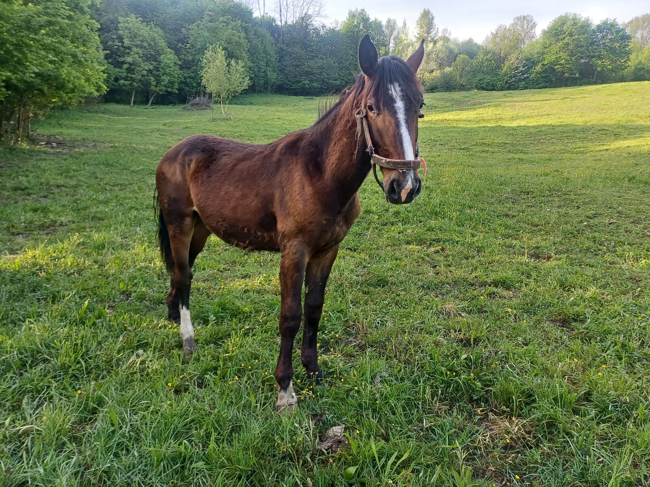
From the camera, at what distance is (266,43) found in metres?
57.2

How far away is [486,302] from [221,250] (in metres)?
4.06

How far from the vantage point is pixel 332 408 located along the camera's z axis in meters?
2.57

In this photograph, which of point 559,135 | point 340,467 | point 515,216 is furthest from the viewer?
point 559,135

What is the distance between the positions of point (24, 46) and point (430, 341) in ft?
44.3

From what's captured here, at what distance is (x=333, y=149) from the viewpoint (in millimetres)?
2553

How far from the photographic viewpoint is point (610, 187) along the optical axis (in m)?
9.79

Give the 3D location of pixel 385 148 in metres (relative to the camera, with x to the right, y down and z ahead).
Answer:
(0.38, -0.59, 2.09)

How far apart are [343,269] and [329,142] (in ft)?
8.69

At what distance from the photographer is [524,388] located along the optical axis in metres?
2.66

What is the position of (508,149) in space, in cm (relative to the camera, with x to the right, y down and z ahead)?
(950, -487, 1753)

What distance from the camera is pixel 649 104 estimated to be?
1030 inches

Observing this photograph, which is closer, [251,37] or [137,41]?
[137,41]

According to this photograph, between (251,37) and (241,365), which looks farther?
(251,37)

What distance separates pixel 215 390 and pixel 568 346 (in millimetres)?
3272

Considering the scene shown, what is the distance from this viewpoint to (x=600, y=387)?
265cm

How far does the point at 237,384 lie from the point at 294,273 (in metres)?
1.03

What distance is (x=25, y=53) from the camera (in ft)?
32.3

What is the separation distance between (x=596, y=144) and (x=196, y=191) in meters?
21.0

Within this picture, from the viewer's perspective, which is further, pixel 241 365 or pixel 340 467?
pixel 241 365

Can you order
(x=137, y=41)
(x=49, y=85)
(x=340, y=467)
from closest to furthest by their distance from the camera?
(x=340, y=467) → (x=49, y=85) → (x=137, y=41)

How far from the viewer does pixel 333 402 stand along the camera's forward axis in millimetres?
2619

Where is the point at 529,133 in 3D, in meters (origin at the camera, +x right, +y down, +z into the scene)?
(12.74, -6.87, 21.09)
